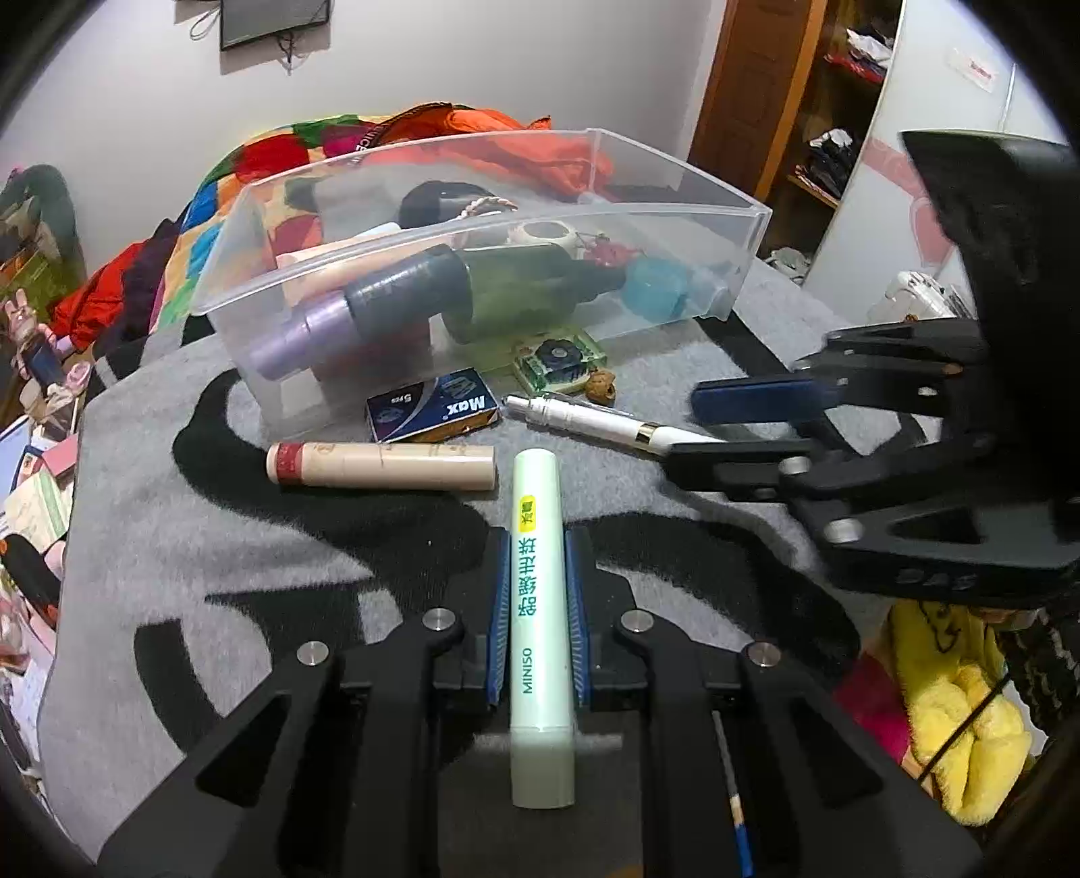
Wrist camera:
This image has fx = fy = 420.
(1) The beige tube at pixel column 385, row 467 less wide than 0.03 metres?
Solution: Yes.
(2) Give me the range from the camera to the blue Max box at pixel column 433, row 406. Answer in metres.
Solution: Around 0.154 metres.
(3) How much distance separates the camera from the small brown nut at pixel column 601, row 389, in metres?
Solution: Around 0.167 metres.
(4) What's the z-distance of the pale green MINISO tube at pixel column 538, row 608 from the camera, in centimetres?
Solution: Around 9.8 centimetres.
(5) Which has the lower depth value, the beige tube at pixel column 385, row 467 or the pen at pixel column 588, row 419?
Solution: The beige tube.
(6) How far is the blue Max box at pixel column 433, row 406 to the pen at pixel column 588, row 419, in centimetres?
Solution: Around 5.9 centimetres.
